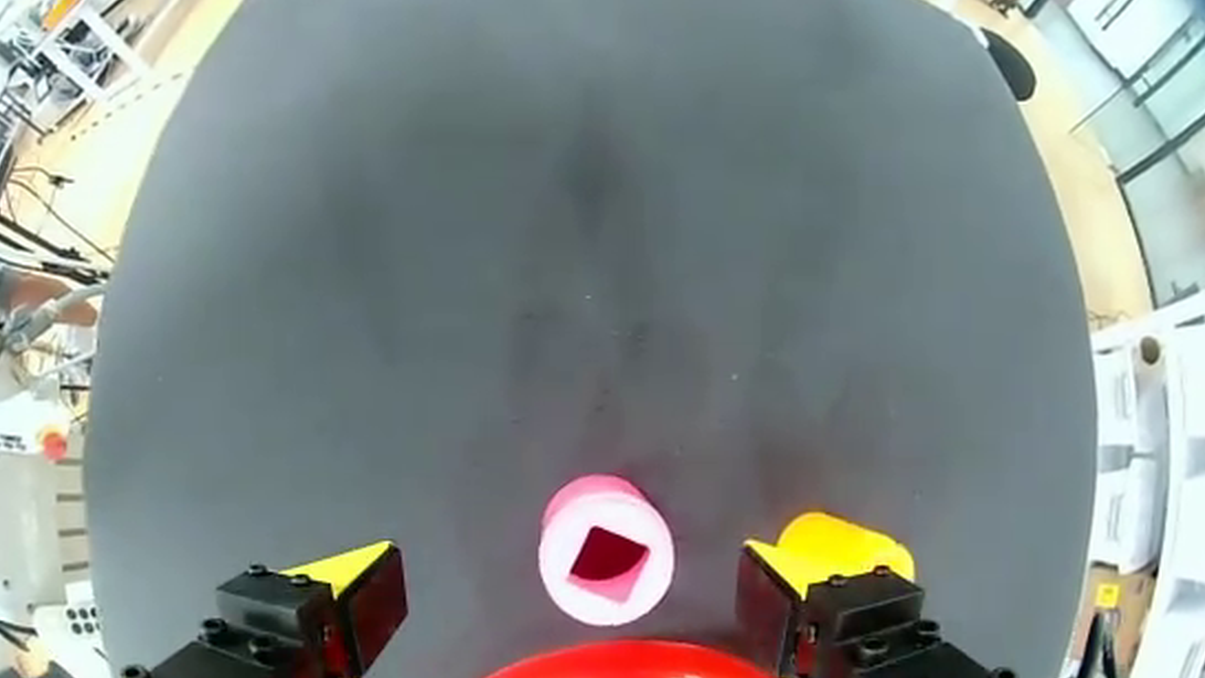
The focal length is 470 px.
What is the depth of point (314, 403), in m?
0.168
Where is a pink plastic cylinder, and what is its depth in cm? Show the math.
Pixel: (605, 544)
Edges: (539, 549), (672, 549)
Size in the image = 672 - 539 = 133 px
Real size ~ 3.3 cm
Distance = focal length * real size / size in the image = 470 * 3.3 / 133 = 11.7 cm
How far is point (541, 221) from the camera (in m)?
0.177
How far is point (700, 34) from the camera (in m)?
0.194
